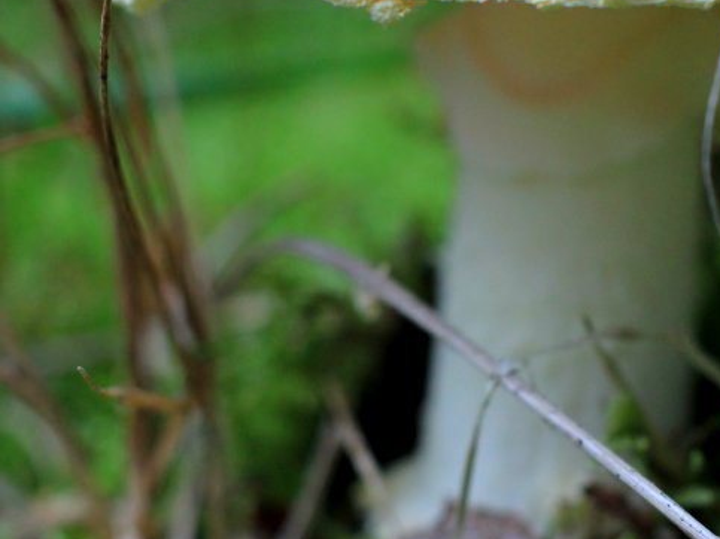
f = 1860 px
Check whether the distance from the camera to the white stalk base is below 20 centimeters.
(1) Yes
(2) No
(2) No
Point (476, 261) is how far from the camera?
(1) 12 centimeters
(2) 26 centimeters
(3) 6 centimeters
(2) 26 centimeters
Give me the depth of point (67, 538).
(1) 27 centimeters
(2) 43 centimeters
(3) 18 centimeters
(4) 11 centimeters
(1) 27 centimeters
